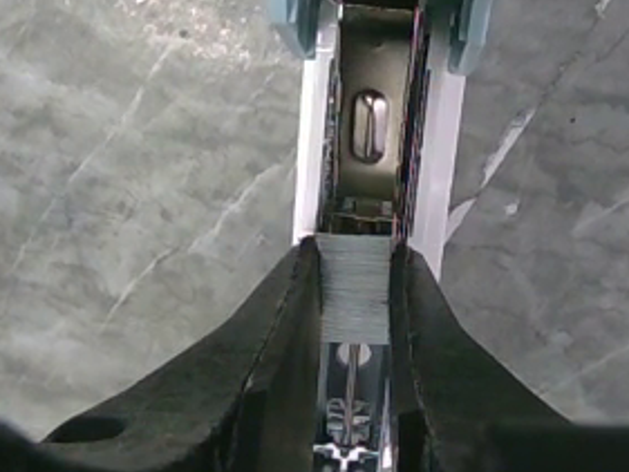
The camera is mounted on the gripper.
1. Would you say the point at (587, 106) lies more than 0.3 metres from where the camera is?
no
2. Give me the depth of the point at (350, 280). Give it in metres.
0.148
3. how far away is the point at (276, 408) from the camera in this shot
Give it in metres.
0.089
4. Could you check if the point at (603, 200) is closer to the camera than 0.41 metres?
yes
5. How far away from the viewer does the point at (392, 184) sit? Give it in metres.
0.138
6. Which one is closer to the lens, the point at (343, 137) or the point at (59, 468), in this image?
point at (59, 468)
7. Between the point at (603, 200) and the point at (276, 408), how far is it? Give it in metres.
0.105
